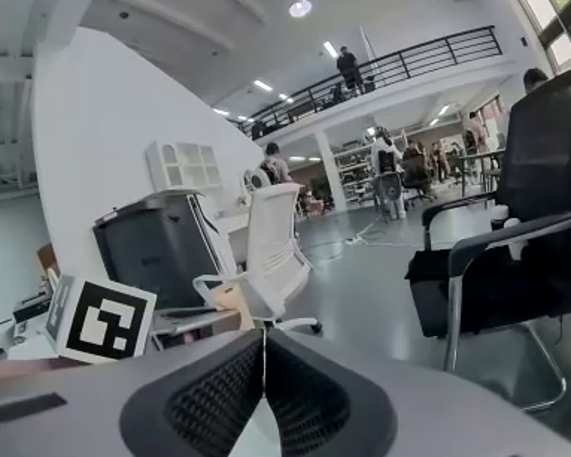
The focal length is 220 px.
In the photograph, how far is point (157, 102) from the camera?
8.302ft

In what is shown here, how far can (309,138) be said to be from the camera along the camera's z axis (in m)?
5.76

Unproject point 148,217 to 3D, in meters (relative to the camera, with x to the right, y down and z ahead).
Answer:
(-0.725, -0.057, 1.073)

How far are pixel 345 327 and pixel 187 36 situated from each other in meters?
6.98

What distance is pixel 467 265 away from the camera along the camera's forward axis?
41.9cm

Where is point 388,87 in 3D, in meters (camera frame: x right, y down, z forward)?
(2.410, -3.211, 4.484)

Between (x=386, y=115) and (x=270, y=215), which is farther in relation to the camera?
(x=386, y=115)

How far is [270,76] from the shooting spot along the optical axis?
6.18m

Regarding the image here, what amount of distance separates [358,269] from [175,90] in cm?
349.5

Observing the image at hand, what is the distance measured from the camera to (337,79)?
544.0 centimetres

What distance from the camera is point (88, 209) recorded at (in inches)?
43.62

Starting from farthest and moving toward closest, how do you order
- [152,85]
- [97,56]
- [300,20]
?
[300,20]
[152,85]
[97,56]

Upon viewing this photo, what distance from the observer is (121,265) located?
44.31 inches

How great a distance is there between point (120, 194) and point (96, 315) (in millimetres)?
2390

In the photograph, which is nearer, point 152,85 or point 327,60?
point 152,85

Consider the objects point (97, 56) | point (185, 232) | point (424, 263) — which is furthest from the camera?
point (97, 56)

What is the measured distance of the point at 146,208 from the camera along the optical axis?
1.05m

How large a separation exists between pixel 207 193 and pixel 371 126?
491.5cm

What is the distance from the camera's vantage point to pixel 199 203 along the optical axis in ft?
4.55

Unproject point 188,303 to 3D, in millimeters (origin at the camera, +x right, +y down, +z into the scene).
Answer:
(-514, 407, 1114)

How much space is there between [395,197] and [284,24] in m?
5.42

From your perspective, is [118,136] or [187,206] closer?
[187,206]

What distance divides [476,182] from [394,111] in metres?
2.65
